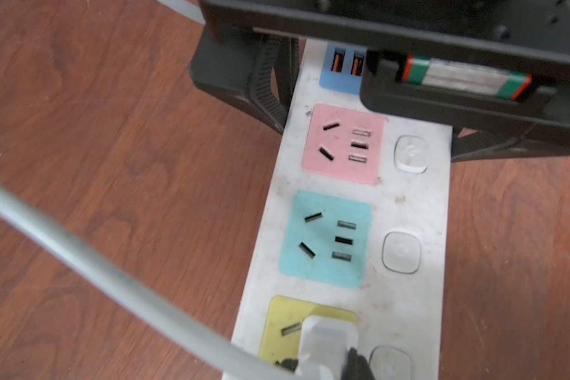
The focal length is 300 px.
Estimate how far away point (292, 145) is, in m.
0.13
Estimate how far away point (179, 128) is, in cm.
16.9
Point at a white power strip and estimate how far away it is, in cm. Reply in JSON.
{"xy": [395, 303], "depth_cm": 11.3}
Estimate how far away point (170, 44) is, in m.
0.19
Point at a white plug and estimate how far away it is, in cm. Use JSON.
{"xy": [329, 335], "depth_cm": 9.1}
